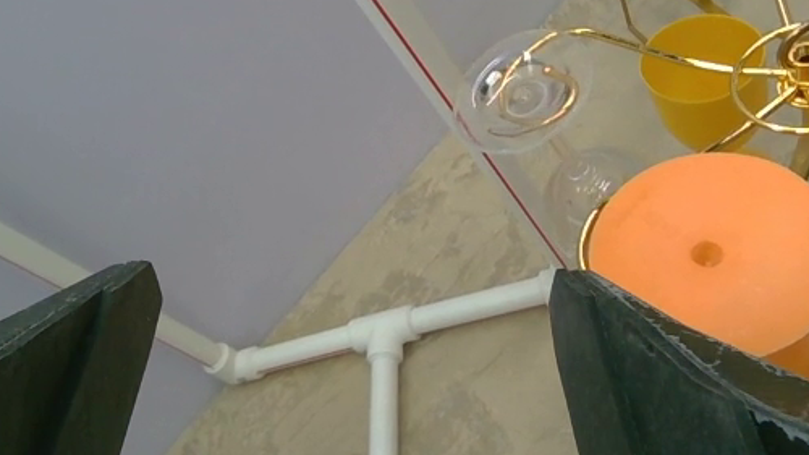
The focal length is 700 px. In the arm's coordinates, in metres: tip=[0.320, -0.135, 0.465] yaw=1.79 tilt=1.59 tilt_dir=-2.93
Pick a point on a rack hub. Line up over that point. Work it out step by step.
Rack hub: at (804, 60)
Going straight down, the gripper lands: below the image
Error right in the image ≈ 0.125 m
Error up in the image ≈ 0.125 m
Image right, in the arm's axes = (cos(yaw), sin(yaw)) = (cos(1.79), sin(1.79)) = (-0.217, 0.976)
Image up, in the arm's axes = (-sin(yaw), cos(yaw)) = (-0.976, -0.217)
Move = error right × image right + error up × image up = 0.125 × (-0.217, 0.976) + 0.125 × (-0.976, -0.217) = (-0.149, 0.095) m
Target = tip + move = (0.320, -0.135) + (-0.149, 0.095) = (0.171, -0.040) m
Length of the move = √((-0.149)² + 0.095²) = 0.177 m
Already lined up (within 0.02 m)? 0.177 ≥ 0.02, so no
